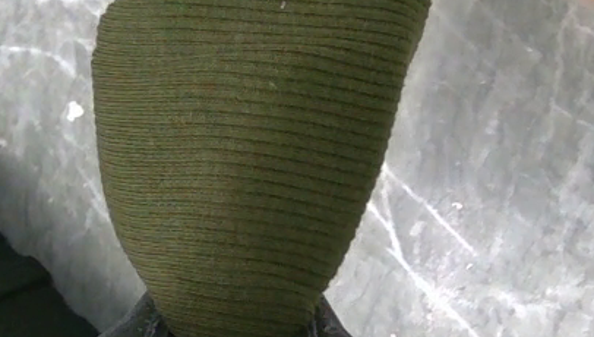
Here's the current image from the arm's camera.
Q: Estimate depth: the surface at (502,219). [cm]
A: 29.5cm
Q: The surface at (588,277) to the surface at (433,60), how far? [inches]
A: 4.7in
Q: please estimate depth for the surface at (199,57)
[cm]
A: 9.9cm
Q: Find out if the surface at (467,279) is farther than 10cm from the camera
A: yes
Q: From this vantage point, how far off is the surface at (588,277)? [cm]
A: 28.3cm
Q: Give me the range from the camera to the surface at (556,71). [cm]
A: 27.9cm
